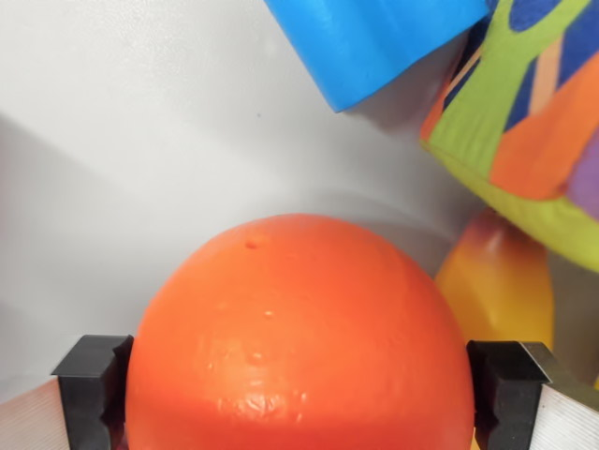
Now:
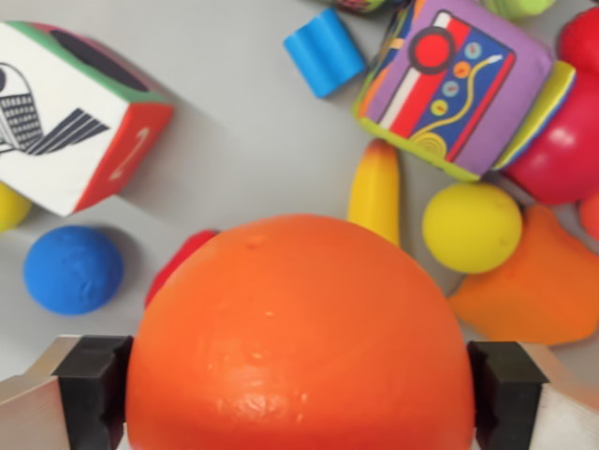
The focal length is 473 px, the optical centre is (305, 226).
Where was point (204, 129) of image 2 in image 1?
[54, 185]
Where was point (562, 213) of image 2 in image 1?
out of view
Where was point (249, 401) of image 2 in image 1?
moved
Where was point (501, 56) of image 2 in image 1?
out of view
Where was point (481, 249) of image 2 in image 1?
out of view
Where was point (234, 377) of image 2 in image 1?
moved
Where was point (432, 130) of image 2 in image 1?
out of view
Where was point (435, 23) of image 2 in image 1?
out of view
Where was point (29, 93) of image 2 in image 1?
out of view
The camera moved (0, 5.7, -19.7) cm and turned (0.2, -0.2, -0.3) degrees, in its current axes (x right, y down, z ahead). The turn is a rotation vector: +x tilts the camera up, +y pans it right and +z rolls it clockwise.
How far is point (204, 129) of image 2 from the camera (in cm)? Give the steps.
Match in image 1: (54, 185)
Lens distortion: small
With the camera's turn undone = (54, 185) rotated by (-0.2, 0.2, 0.3) degrees = (56, 185)
Parallax in x = 56 − 204 = -148 px
Pixels from centre = 56 − 305 = -249 px
Depth = (focal length × move right − pixels from centre × move ahead) ÷ parallax = (473 × 0 − (-249) × (-19.7)) ÷ (-148) = (0 − 4905.3) ÷ (-148) = -4905.3 ÷ (-148) = 33.1 cm
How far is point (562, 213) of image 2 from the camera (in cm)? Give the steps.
Match in image 1: out of view, so can't triangulate
Depth ≈ 35.0 cm
